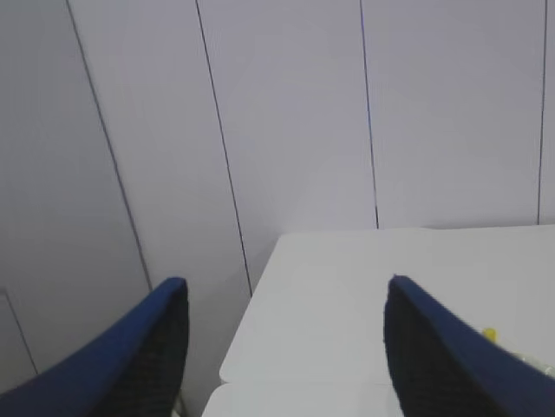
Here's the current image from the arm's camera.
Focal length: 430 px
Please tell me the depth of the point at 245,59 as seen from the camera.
It's about 1.091 m away.
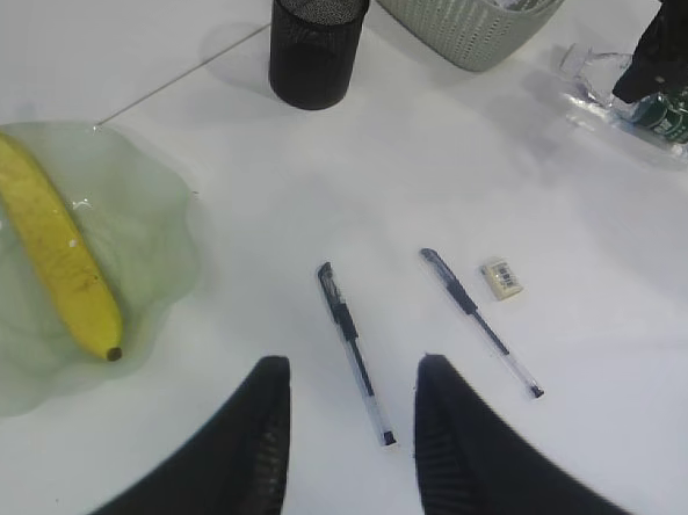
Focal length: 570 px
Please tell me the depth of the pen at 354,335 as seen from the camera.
It's about 0.449 m away.
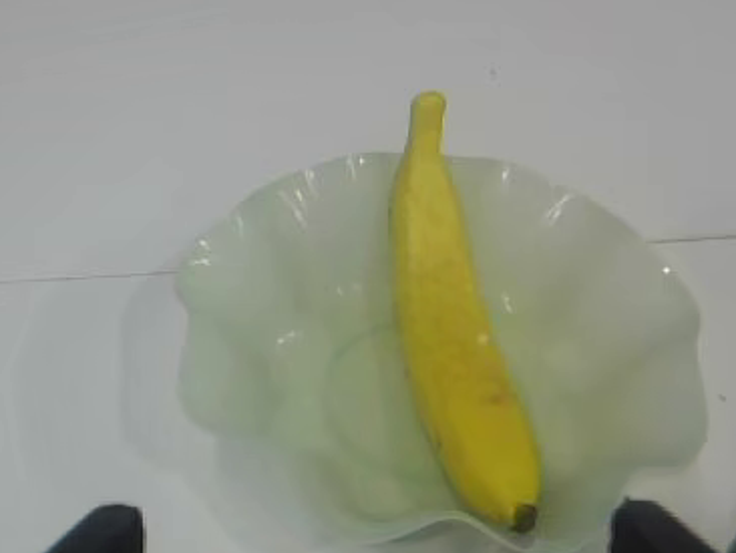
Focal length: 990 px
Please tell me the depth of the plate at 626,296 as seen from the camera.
It's about 0.436 m away.
